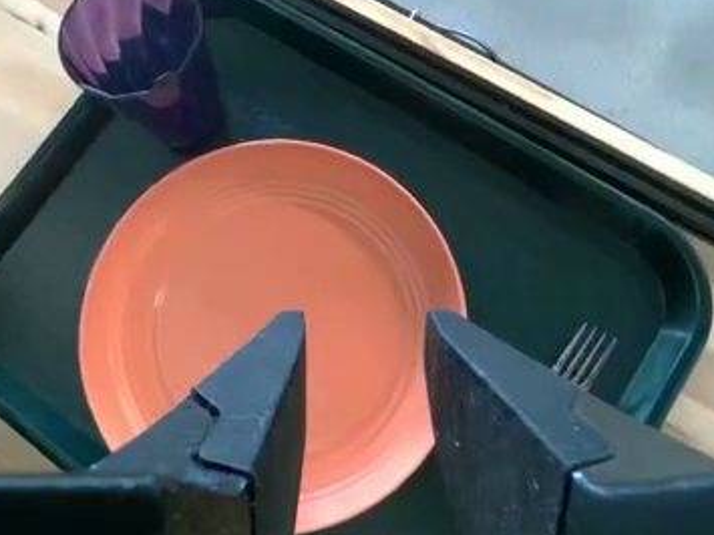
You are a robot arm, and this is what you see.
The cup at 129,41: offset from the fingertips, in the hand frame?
Left by 0.131 m, up by 0.018 m, forward by 0.354 m
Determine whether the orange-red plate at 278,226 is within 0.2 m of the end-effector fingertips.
No
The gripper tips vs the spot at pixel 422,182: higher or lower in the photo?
Lower
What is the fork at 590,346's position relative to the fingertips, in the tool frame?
Right by 0.172 m, down by 0.167 m, forward by 0.274 m
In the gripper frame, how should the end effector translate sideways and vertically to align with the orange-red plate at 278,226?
Left by 0.033 m, down by 0.107 m
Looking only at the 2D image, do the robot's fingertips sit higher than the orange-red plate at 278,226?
No
